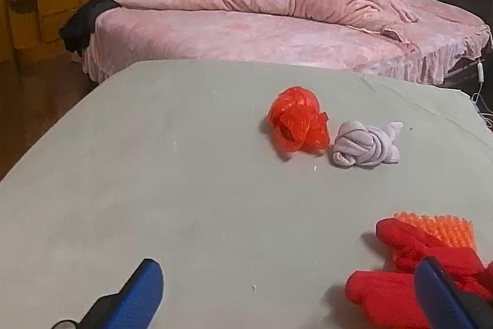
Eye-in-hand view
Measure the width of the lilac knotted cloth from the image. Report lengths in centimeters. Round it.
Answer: roughly 4 cm
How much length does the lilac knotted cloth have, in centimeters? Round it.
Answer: I'd put the lilac knotted cloth at 6 cm.
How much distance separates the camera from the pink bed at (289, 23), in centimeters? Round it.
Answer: Depth: 98 cm.
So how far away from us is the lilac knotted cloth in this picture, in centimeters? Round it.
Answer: Its depth is about 28 cm.
